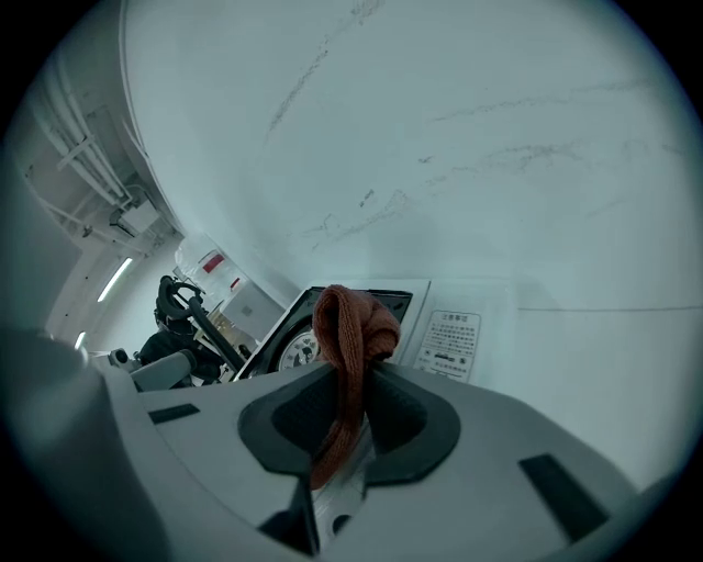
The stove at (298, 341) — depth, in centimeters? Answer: 21.2 centimeters or so.
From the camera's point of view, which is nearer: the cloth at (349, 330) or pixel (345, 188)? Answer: Closer: the cloth at (349, 330)
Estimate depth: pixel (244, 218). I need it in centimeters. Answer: Looks like 36.6 centimeters.
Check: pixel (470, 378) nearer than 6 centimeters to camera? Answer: No
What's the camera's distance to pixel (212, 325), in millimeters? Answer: Looks like 444 millimeters.
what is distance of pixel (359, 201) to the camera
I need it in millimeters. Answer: Approximately 171 millimeters.
